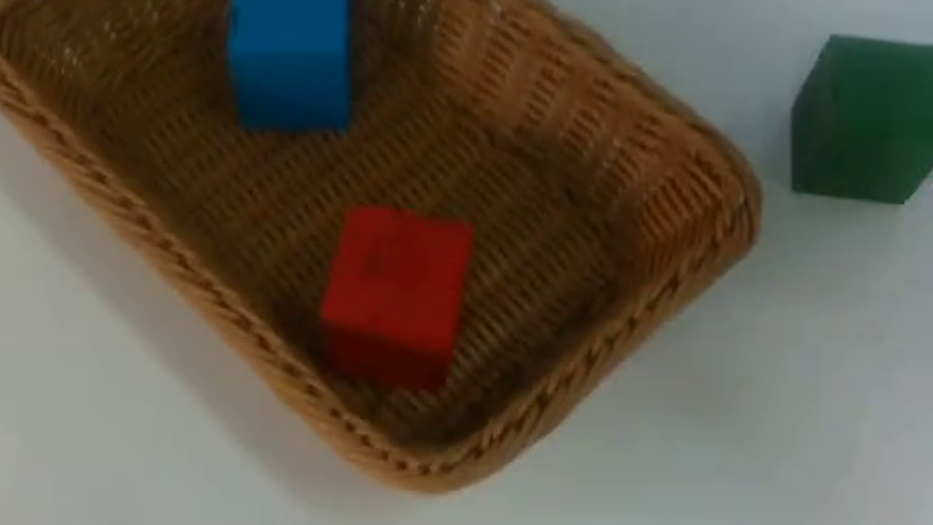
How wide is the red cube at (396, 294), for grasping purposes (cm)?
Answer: roughly 4.8 cm
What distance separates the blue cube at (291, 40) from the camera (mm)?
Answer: The depth is 450 mm.
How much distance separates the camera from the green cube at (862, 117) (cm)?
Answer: It's 45.1 cm away.
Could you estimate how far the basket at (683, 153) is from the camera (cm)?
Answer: 42.9 cm, roughly.
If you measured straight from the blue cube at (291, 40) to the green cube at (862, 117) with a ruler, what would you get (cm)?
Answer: Estimated: 23.4 cm.
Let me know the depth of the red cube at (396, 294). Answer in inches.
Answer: Maybe 15.7 in.
